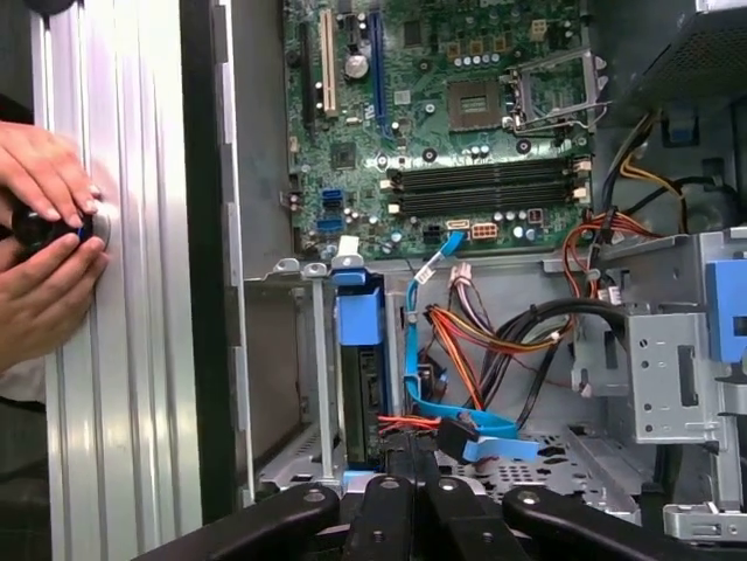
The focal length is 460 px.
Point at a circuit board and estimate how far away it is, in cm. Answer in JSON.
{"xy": [405, 152], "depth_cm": 38.2}
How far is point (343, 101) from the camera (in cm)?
39.0
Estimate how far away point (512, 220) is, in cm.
36.5
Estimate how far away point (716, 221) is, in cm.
34.8
